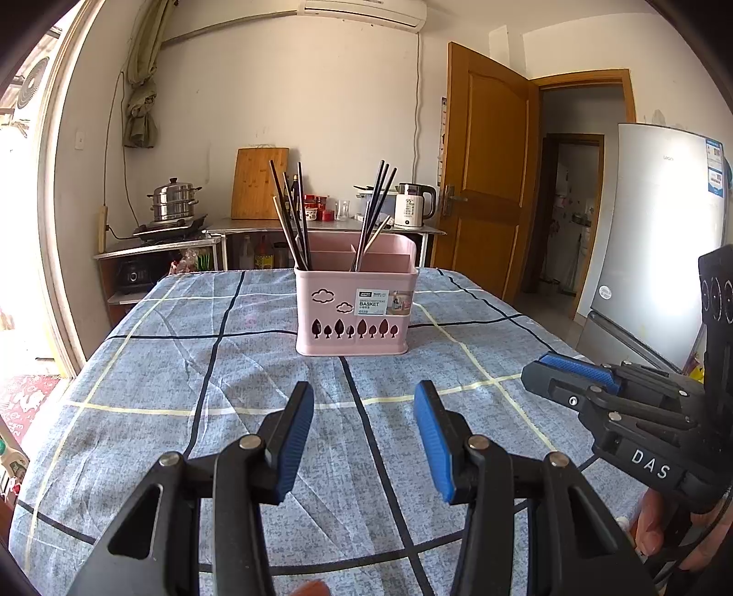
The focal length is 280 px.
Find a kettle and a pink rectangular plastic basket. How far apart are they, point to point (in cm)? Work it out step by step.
Kettle: pixel (411, 214), depth ≈ 132.0 cm
Pink rectangular plastic basket: pixel (332, 328), depth ≈ 34.0 cm
Gap across the image ≈ 58.4 cm
Depth gap = 132.0 − 34.0 = 98.0 cm
Straight-line distance = √(gap across the image² + depth gap²) = √(58.4² + 98.0²) = 114.1 cm
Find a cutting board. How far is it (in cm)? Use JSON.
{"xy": [253, 191], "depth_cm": 140.5}
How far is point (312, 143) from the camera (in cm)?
142.7
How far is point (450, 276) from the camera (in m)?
0.683
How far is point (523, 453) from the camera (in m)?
0.210
